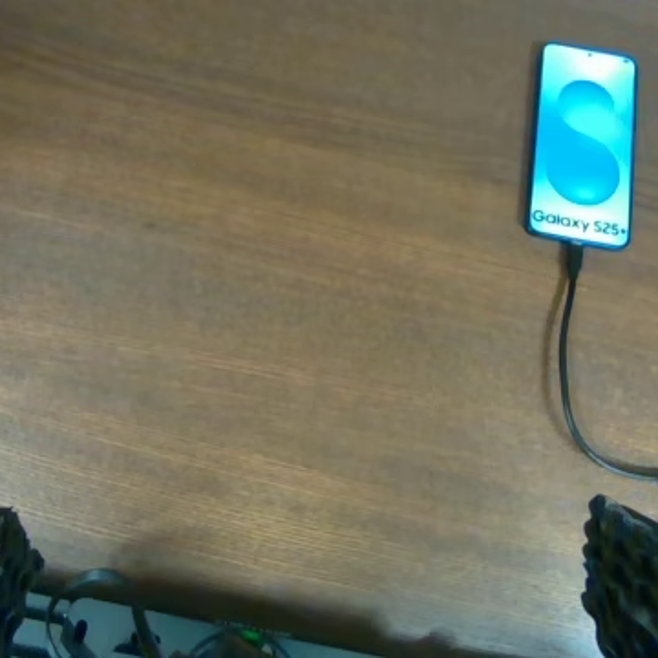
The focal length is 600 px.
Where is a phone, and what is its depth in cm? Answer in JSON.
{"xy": [587, 90], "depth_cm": 43.9}
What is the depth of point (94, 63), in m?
0.415
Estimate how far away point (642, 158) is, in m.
0.440
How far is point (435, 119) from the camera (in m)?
0.431
